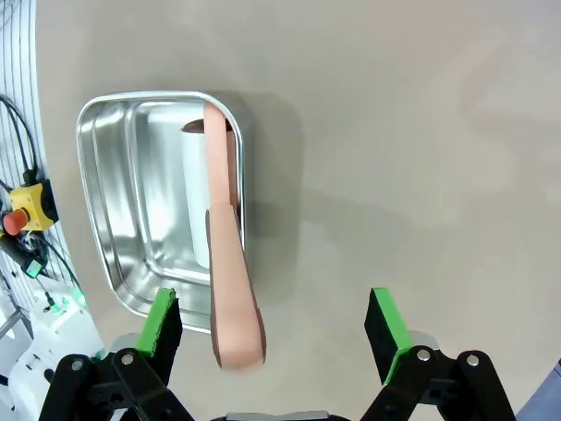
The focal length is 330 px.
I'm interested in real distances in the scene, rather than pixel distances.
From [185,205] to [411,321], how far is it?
8.92 inches

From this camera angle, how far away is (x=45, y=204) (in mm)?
488

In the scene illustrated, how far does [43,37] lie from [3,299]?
852 millimetres

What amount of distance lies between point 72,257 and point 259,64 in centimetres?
31.0

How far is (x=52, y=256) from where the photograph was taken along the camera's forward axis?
0.582 meters

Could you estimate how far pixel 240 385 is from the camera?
37.0 centimetres

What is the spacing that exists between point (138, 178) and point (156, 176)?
0.058 ft

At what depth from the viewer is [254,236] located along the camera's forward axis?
27.6 cm

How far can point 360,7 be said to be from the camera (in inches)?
7.40

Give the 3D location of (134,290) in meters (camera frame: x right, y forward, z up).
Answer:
(-0.132, 0.278, -0.072)

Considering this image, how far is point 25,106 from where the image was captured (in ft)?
1.458

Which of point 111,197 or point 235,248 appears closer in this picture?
point 235,248

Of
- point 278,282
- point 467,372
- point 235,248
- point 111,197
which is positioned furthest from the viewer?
point 278,282

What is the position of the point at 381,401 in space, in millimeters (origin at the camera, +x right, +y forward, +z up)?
(27, 76, -50)

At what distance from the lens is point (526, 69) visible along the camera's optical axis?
175mm

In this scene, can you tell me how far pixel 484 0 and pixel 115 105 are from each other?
0.898 feet

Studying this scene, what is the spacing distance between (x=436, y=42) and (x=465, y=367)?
7.67 inches

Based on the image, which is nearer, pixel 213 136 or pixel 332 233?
pixel 213 136

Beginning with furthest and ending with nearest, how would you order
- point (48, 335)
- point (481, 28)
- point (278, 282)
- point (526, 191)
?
point (48, 335), point (278, 282), point (526, 191), point (481, 28)

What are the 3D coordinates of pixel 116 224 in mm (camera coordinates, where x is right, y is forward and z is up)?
(-138, 261, -12)

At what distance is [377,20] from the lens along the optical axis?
189mm

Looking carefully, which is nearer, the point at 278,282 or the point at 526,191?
the point at 526,191

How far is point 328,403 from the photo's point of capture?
354 millimetres
